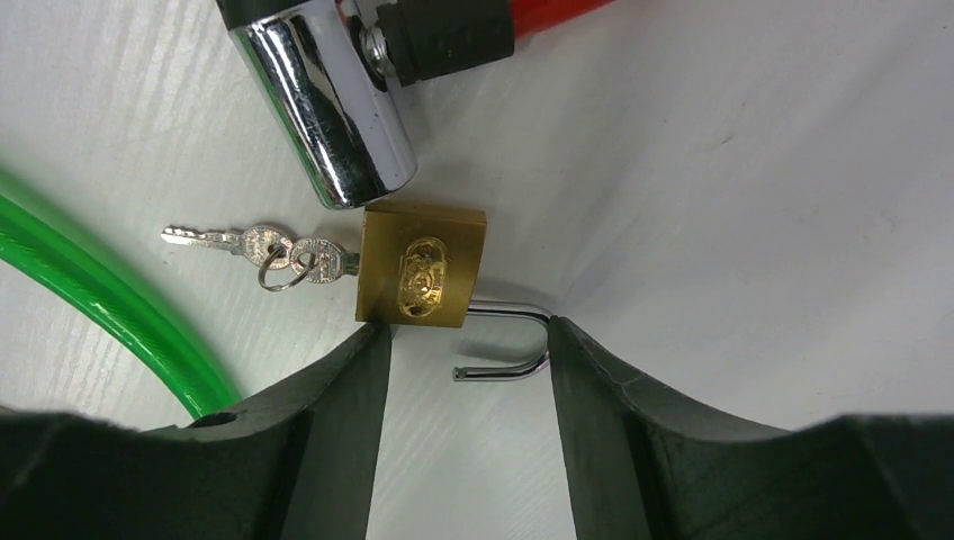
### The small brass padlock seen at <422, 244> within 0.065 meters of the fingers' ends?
Yes

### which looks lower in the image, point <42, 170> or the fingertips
The fingertips

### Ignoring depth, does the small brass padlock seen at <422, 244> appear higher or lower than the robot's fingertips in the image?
Higher

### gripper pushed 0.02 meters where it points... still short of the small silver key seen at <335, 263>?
No

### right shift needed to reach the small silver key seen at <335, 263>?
No

